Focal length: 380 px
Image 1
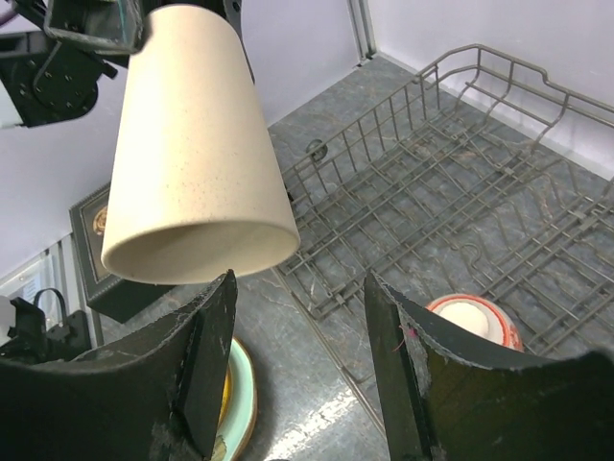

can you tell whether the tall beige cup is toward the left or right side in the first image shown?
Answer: left
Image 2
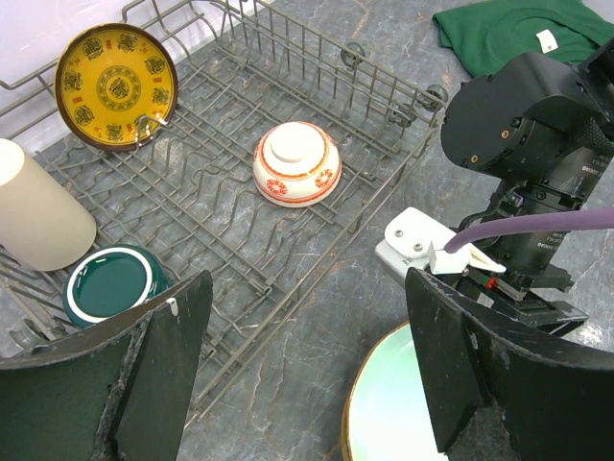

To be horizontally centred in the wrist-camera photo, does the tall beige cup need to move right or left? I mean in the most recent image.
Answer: right
